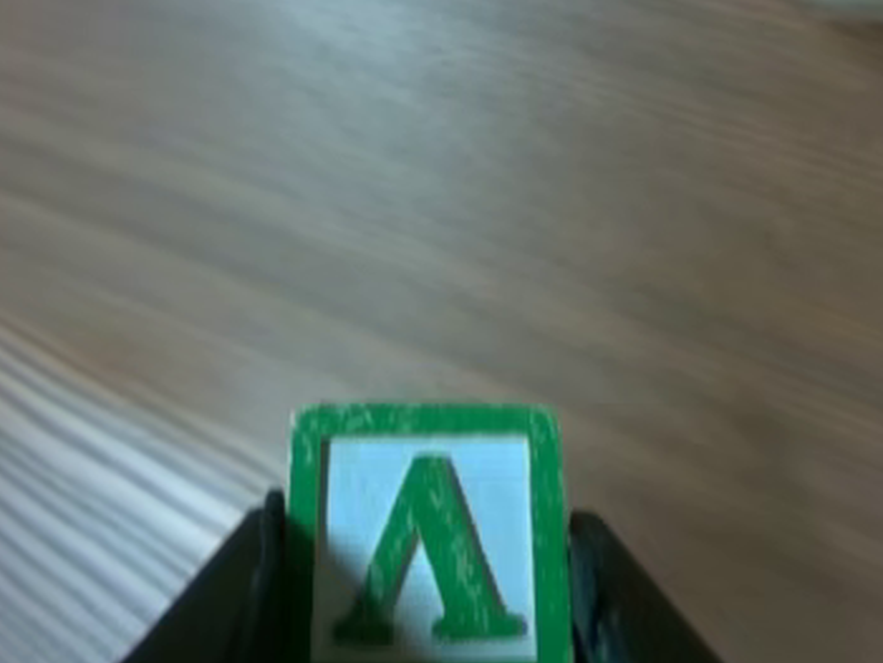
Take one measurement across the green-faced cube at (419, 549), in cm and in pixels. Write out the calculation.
Physical size ≈ 2.8 cm
Edges: (288, 549), (563, 549)
Apparent size = 563 − 288 = 275 px
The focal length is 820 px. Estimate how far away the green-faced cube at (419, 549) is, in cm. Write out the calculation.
Distance = focal length × physical size / apparent size = 820 × 2.8 / 275 = 8.3 cm
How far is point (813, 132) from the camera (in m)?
0.144
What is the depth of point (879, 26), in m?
0.140
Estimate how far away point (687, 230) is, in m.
0.151
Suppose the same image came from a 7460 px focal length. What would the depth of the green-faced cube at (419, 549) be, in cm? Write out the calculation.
Distance = focal length × physical size / apparent size = 7460 × 2.8 / 275 = 76.0 cm
